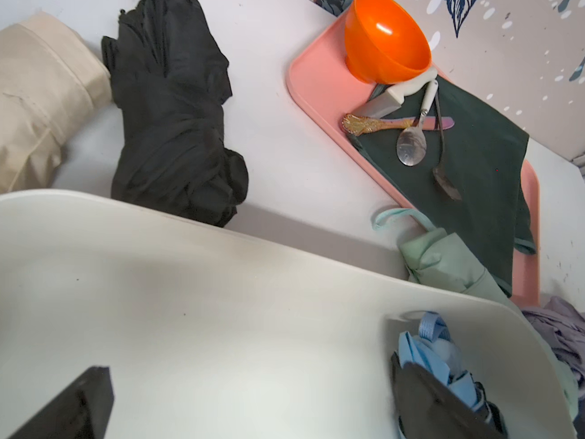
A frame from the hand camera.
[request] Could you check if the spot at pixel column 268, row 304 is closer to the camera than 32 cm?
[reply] Yes.
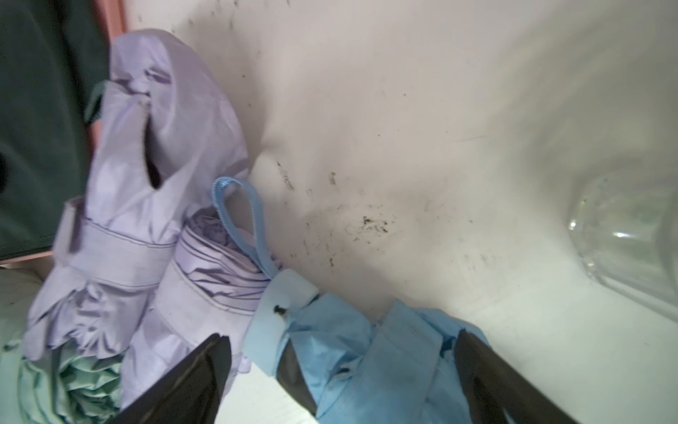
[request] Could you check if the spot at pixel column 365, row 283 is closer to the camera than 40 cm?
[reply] Yes.
